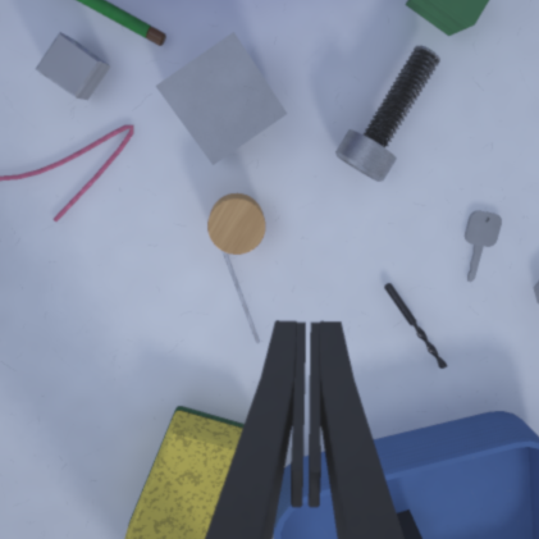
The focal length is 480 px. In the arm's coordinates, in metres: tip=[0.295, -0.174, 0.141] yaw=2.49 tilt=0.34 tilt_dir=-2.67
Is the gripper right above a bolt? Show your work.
Bolt: at (388, 118)
Where the gripper would land: (264, 209)
Error right in the image ≈ 0.079 m
Error up in the image ≈ 0.064 m
Image right, in the arm's axes = (cos(yaw), sin(yaw)) = (cos(2.49), sin(2.49)) = (-0.795, 0.606)
Image up, in the arm's axes = (-sin(yaw), cos(yaw)) = (-0.606, -0.795)
Move = error right × image right + error up × image up = 0.079 × (-0.795, 0.606) + 0.064 × (-0.606, -0.795) = (-0.102, -0.003) m
New position = tip + move = (0.295, -0.174) + (-0.102, -0.003) = (0.193, -0.177) m
Distance to move = √((-0.102)² + (-0.003)²) = 0.102 m
Lined up (within 0.02 m)? 0.102 ≥ 0.02, so no
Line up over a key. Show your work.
Key: at (480, 236)
Where the gripper would land: (264, 209)
Error right in the image ≈ 0.164 m
Error up in the image ≈ -0.022 m
Image right, in the arm's axes = (cos(yaw), sin(yaw)) = (cos(2.49), sin(2.49)) = (-0.795, 0.606)
Image up, in the arm's axes = (-sin(yaw), cos(yaw)) = (-0.606, -0.795)
Move = error right × image right + error up × image up = 0.164 × (-0.795, 0.606) + (-0.022) × (-0.606, -0.795) = (-0.117, 0.117) m
New position = tip + move = (0.295, -0.174) + (-0.117, 0.117) = (0.178, -0.057) m
Distance to move = √((-0.117)² + 0.117²) = 0.165 m
Lined up before the move (within 0.02 m)? 0.165 ≥ 0.02, so no
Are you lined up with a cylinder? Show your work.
Cylinder: at (236, 224)
Where the gripper would land: (264, 209)
Error right in the image ≈ -0.020 m
Error up in the image ≈ -0.005 m
Image right, in the arm's axes = (cos(yaw), sin(yaw)) = (cos(2.49), sin(2.49)) = (-0.795, 0.606)
Image up, in the arm's axes = (-sin(yaw), cos(yaw)) = (-0.606, -0.795)
Move = error right × image right + error up × image up = -0.020 × (-0.795, 0.606) + (-0.005) × (-0.606, -0.795) = (0.019, -0.008) m
New position = tip + move = (0.295, -0.174) + (0.019, -0.008) = (0.314, -0.182) m
Distance to move = √(0.019² + (-0.008)²) = 0.021 m
Lined up (within 0.02 m)? 0.021 ≥ 0.02, so no
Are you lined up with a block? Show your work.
Block: at (222, 99)
Where the gripper would land: (264, 209)
Error right in the image ≈ -0.026 m
Error up in the image ≈ 0.072 m
Image right, in the arm's axes = (cos(yaw), sin(yaw)) = (cos(2.49), sin(2.49)) = (-0.795, 0.606)
Image up, in the arm's axes = (-sin(yaw), cos(yaw)) = (-0.606, -0.795)
Move = error right × image right + error up × image up = -0.026 × (-0.795, 0.606) + 0.072 × (-0.606, -0.795) = (-0.023, -0.073) m
New position = tip + move = (0.295, -0.174) + (-0.023, -0.073) = (0.272, -0.247) m
Distance to move = √((-0.023)² + (-0.073)²) = 0.077 m
Lined up (within 0.02 m)? 0.077 ≥ 0.02, so no
